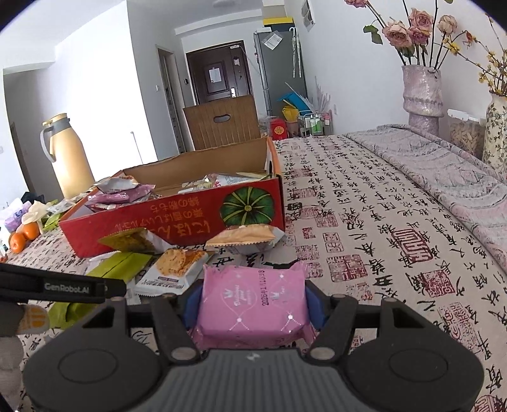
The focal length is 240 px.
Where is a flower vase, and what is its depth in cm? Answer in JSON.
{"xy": [423, 103], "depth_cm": 45.2}
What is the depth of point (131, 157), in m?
2.665
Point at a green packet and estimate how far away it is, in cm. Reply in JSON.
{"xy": [124, 265], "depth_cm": 22.0}
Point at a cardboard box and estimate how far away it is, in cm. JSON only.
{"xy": [185, 219], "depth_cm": 25.6}
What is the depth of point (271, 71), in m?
2.529
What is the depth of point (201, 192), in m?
0.237
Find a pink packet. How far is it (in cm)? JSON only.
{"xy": [250, 308], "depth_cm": 11.5}
